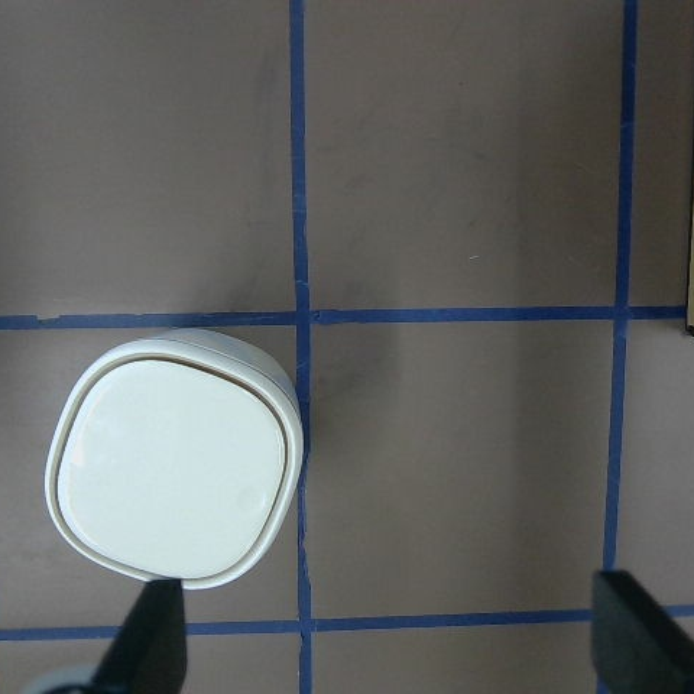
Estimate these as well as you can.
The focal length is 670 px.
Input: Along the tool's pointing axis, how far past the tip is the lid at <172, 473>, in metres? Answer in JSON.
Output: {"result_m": 0.20}
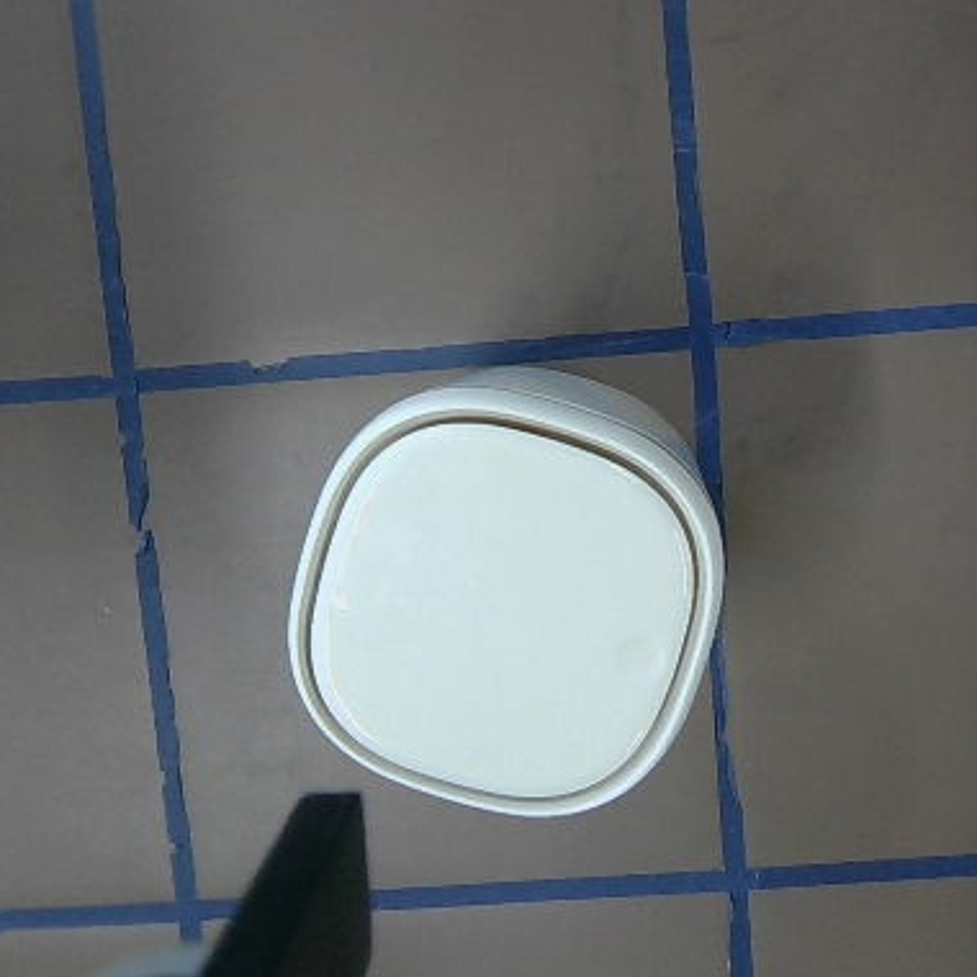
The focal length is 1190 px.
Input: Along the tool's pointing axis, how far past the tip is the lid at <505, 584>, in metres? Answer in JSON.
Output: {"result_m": 0.21}
